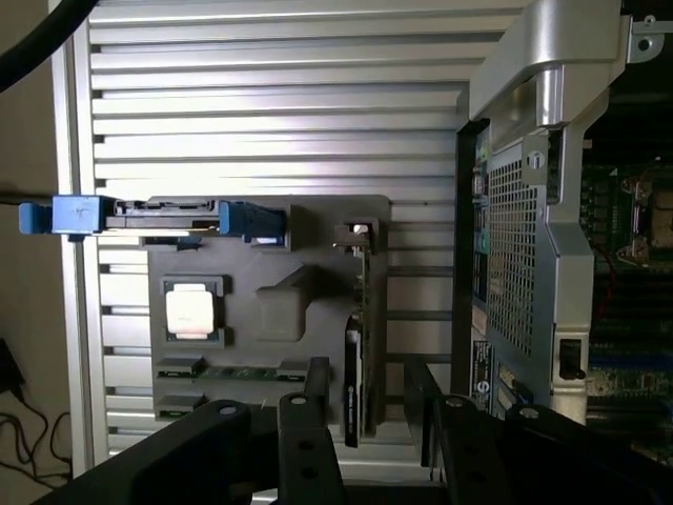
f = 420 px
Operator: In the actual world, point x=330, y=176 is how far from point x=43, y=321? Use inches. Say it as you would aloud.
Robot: fifty-three inches
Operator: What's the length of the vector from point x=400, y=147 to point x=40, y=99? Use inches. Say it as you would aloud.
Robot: fifty-four inches
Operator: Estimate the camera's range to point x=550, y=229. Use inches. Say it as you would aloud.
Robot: eight inches
